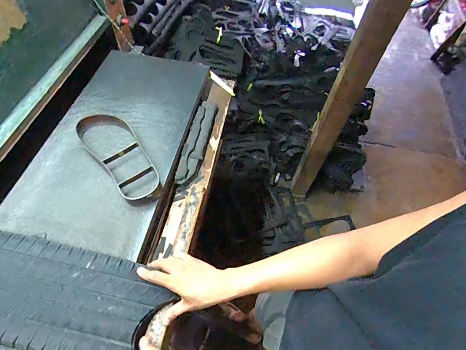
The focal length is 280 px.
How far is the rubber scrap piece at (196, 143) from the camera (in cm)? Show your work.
Endpoints: (206, 101), (181, 184)
Actual size ≈ 24.6 cm
Size in pixels = sqrt((206 - 181)^2 + (184 - 101)^2) = 87 px
Distance from the camera = focal length * actual size / size in pixels = 280 * 24.6 / 87 = 79.2 cm
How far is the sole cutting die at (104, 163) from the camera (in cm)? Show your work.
Endpoints: (90, 115), (153, 197)
Actual size ≈ 25.0 cm
Size in pixels = sqrt((153 - 90)^2 + (197 - 115)^2) = 103 px
Distance from the camera = focal length * actual size / size in pixels = 280 * 25.0 / 103 = 68.0 cm
